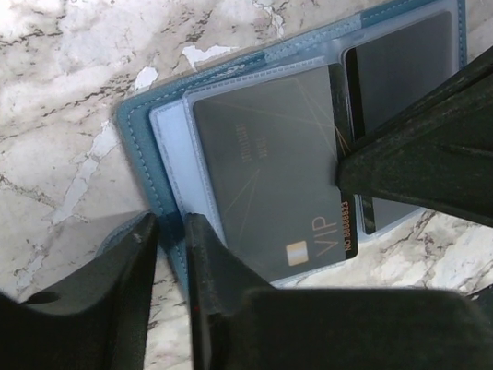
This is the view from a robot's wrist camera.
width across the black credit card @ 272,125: 5.0 cm
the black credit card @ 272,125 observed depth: 14.6 cm
